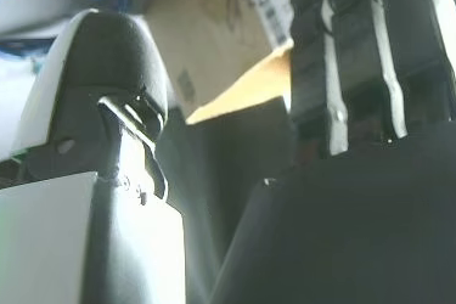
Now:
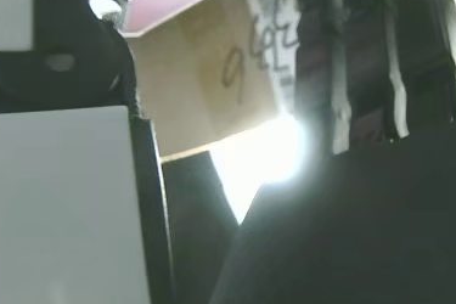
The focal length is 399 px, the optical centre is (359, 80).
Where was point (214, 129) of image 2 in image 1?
[231, 71]
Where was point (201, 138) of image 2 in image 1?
[225, 82]
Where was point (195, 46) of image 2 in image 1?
[204, 1]
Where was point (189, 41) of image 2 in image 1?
out of view
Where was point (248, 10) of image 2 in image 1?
out of view
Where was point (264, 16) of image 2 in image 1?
out of view
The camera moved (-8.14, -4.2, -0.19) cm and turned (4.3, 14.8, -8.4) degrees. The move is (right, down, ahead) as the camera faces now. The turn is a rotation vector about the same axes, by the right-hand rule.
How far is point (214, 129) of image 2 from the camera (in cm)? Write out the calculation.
Match in image 1: (231, 71)
Lens distortion: small
Without the rotation = (231, 71) rotated by (-4.3, -14.8, 8.4) degrees = (105, 73)
Disparity in x = 105 - 214 = -109 px
Pixels from centre = 105 - 359 = -254 px
Depth = (focal length * move right - pixels from centre * move ahead) / disparity = (399 * (-8.14) - (-254) * (-0.19)) / (-109) = (-3247.86 - 48.26) / (-109) = -3296.12 / (-109) = 30.2 cm
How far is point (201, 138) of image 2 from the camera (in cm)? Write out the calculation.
Match in image 1: (225, 82)
Lens distortion: small
Without the rotation = (225, 82) rotated by (-4.3, -14.8, 8.4) degrees = (95, 84)
Disparity in x = 95 - 201 = -106 px
Pixels from centre = 95 - 359 = -264 px
Depth = (focal length * move right - pixels from centre * move ahead) / disparity = (399 * (-8.14) - (-264) * (-0.19)) / (-106) = (-3247.86 - 50.16) / (-106) = -3298.02 / (-106) = 31.1 cm
